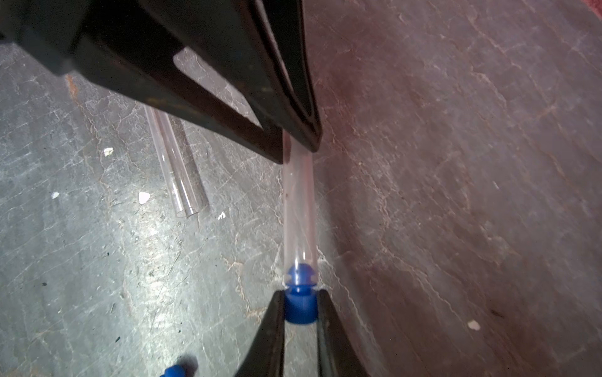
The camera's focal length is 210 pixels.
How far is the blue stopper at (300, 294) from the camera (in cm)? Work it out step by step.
True span ≈ 1.3 cm
Opposite edges: (285, 294), (315, 294)
Apparent span = 315 - 285 = 30 px
Distance = focal length × true span / apparent span = 210 × 1.3 / 30 = 9.1 cm
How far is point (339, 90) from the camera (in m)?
0.192
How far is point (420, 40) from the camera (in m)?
0.212
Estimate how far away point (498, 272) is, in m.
0.150
